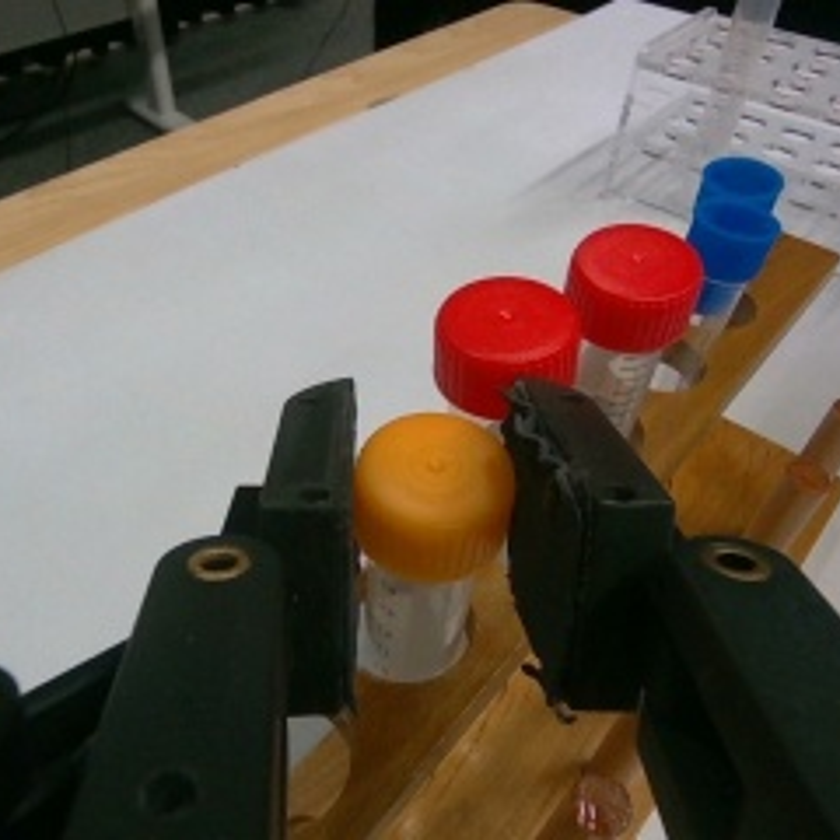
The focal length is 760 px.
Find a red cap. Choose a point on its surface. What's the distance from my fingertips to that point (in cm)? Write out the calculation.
Where the fingertips would meet: pixel (425, 471), depth ≈ 11.4 cm
Red cap: pixel (505, 327), depth ≈ 9.5 cm
Forward = object depth − fingertip depth = 9.5 − 11.4 = -1.9 cm
Right of the fingertips ≈ 0.9 cm
Down from the fingertips ≈ -1.9 cm
Total distance = √(forward² + right² + down²) = √((-1.9)² + 0.9² + (-1.9)²) = 2.8 cm
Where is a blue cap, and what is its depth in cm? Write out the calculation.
Position in the image: (733, 232)
Edges: (702, 313), (744, 206)
Size in the image = √((744 − 702)² + (313 − 206)²) = 115 px
True size ≈ 2.3 cm
Distance from the camera = focal length × true size ÷ size in the image = 760 × 2.3 ÷ 115 = 15.2 cm
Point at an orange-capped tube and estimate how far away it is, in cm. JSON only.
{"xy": [435, 477], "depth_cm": 8.9}
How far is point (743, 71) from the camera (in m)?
0.32
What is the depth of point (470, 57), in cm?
57.2
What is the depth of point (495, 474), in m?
0.09
